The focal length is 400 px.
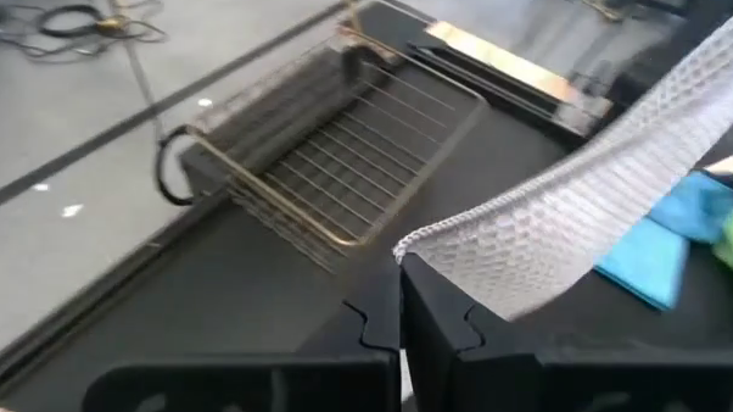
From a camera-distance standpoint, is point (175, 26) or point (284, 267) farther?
point (175, 26)

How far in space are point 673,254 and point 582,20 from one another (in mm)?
2633

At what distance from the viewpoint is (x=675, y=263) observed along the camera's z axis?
51.5 cm

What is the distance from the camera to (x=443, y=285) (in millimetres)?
84

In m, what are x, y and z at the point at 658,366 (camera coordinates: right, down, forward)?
(0.026, 0.014, 0.035)

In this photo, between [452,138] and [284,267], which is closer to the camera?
[284,267]

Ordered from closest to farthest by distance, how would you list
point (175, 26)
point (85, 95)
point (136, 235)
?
point (136, 235) → point (85, 95) → point (175, 26)

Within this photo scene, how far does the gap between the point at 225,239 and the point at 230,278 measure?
2.02 inches

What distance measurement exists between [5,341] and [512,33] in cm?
268.9

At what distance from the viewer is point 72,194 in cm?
138.6

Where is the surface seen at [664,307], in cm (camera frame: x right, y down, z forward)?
(36.2, 12.4, 47.8)

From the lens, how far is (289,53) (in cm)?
210.1

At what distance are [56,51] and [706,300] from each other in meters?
2.486

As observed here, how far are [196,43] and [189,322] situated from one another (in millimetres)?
2059

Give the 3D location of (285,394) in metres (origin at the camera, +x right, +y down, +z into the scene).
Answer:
(-0.007, 0.017, 0.036)

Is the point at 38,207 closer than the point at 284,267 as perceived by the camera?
No

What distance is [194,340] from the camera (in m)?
0.392

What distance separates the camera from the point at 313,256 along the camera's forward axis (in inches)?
18.33

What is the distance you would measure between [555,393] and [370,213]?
1.563 ft

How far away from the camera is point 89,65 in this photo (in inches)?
71.47

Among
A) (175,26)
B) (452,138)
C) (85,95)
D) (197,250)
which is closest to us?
(197,250)

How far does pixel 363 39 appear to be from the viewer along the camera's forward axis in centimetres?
75.4

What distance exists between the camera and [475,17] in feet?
8.030
